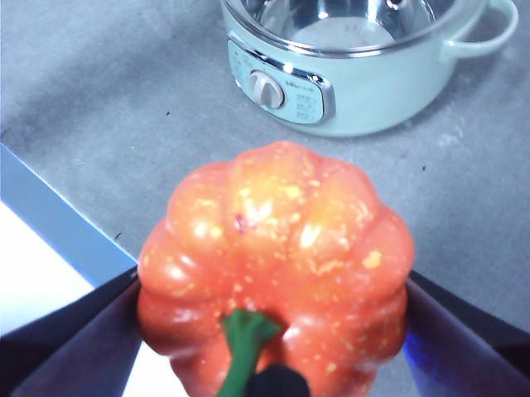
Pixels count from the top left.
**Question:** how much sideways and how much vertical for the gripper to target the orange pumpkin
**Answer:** Move 2 mm right and 24 mm up.

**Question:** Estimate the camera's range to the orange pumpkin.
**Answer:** About 92 mm from the camera.

